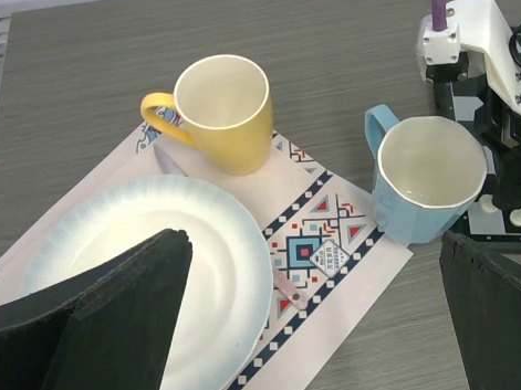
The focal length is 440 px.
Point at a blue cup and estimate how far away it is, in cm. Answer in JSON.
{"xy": [431, 164], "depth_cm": 38.7}
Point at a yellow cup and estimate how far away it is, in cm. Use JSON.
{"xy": [220, 97], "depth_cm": 41.9}
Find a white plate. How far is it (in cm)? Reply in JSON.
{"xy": [226, 304], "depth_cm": 37.1}
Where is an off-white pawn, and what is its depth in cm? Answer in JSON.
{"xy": [520, 215], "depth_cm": 40.2}
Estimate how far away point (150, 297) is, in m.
0.115
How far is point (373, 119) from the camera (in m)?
0.368
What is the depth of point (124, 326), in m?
0.100
